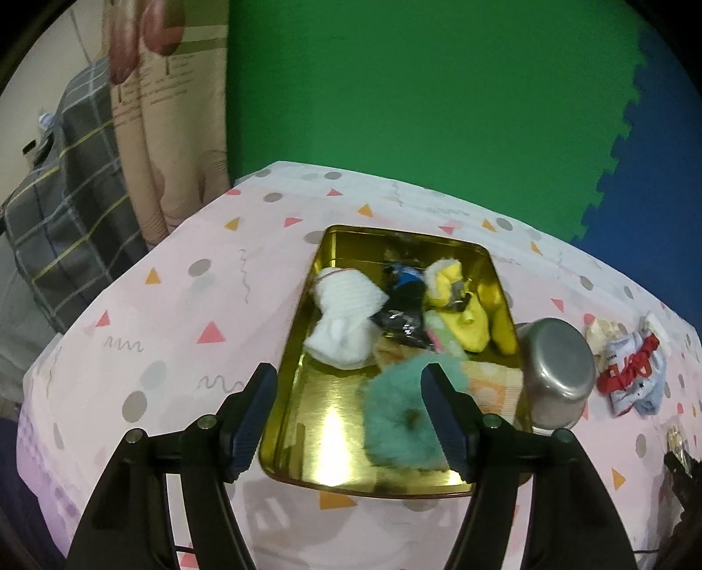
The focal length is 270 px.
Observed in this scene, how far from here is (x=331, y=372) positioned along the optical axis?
8.48 inches

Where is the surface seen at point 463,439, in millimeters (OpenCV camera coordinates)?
(34, 42, 68)

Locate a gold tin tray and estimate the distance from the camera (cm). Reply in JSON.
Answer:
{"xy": [307, 421], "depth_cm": 18.7}

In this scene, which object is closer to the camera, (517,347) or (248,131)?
(517,347)

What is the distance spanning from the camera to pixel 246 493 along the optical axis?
0.147m

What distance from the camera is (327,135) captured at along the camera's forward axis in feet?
1.501

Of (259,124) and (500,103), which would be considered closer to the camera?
(500,103)

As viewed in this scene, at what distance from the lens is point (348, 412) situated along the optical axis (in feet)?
0.635

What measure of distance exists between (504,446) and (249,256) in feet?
1.025

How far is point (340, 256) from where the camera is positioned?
11.82 inches

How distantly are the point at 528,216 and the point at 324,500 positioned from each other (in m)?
0.503

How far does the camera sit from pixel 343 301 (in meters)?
0.217

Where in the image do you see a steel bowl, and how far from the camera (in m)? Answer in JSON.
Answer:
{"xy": [557, 372], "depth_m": 0.173}

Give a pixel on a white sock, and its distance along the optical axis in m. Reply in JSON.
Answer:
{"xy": [346, 315], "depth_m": 0.210}

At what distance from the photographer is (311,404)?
0.197 metres

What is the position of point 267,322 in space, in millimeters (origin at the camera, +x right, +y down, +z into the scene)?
(-78, 23, 247)

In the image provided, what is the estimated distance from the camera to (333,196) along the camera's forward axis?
409 millimetres

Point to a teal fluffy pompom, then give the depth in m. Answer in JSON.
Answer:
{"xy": [399, 417], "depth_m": 0.150}

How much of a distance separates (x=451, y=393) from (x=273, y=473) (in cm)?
11.0

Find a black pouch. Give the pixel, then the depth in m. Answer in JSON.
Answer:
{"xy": [403, 302], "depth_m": 0.185}

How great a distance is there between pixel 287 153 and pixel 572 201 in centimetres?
57.7

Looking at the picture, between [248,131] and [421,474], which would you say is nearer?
[421,474]
